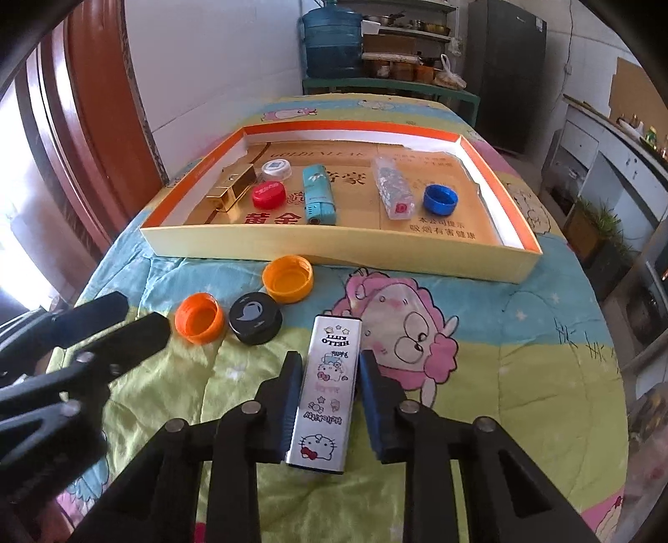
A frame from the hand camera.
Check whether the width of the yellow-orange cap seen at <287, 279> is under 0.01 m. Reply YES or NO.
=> NO
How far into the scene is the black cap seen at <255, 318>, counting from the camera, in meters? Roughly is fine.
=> about 0.13 m
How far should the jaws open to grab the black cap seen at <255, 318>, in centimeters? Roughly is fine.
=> about 3 cm
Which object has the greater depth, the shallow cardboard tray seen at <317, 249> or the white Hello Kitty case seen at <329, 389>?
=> the shallow cardboard tray
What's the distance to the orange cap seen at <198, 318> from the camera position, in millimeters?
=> about 141 mm
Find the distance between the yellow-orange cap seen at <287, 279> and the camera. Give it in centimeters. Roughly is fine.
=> about 16 cm
